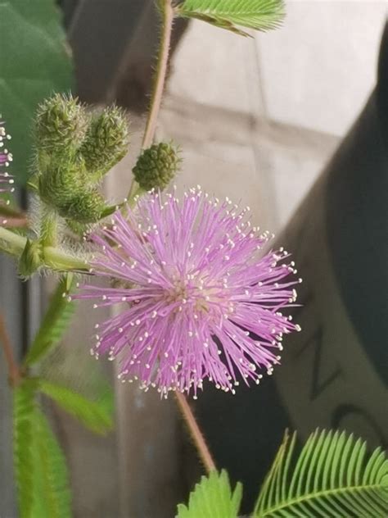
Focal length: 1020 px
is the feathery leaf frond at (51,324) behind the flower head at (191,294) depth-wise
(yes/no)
Yes

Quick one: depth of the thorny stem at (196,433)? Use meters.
0.122 meters

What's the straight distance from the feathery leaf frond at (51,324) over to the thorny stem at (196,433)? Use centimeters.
2.2 centimeters

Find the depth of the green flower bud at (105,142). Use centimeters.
9.9 centimeters

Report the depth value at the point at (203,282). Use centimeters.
10.2 centimeters

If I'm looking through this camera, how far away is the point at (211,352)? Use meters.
0.103 meters

